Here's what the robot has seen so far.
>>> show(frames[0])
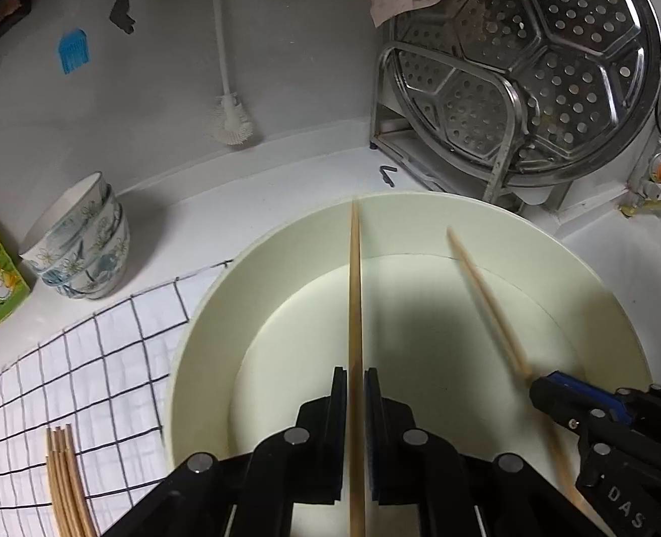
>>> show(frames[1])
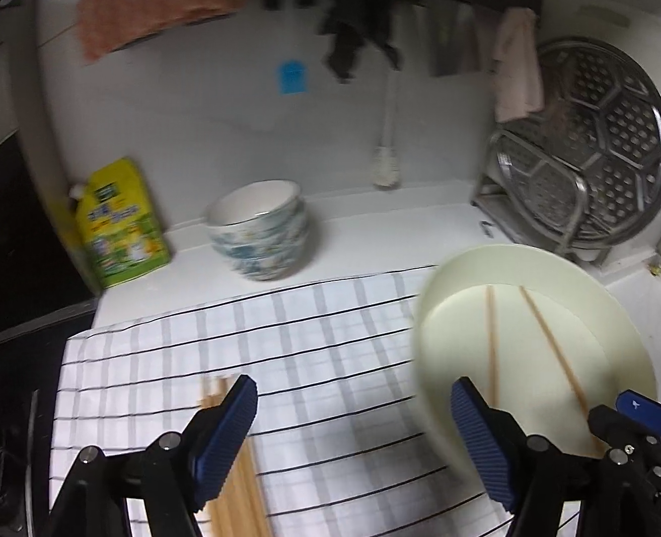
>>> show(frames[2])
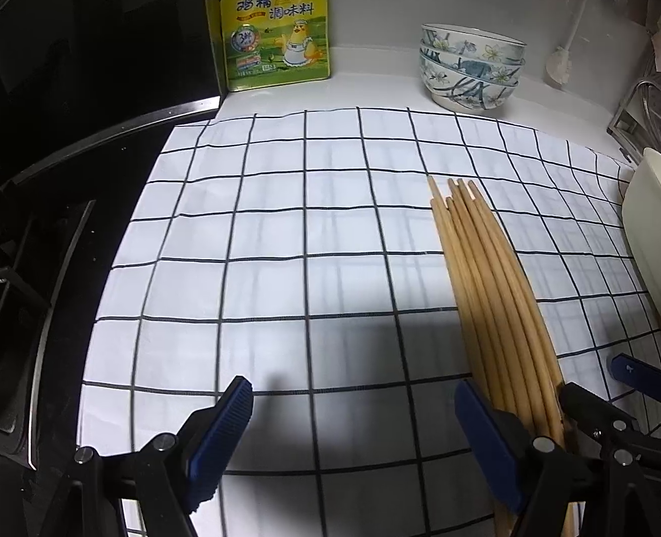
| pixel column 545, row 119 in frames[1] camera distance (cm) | 33.0 |
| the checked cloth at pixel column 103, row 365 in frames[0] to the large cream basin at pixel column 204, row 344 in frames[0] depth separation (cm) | 5.5 |
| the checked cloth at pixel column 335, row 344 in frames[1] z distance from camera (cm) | 31.8 |
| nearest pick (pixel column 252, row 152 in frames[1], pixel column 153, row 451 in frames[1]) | pixel column 153, row 451 in frames[1] |
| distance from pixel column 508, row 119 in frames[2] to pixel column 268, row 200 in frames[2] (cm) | 31.9 |
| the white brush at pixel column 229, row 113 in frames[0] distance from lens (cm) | 30.7 |
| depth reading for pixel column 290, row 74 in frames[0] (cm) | 31.5 |
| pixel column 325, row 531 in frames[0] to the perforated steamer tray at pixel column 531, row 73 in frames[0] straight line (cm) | 36.0 |
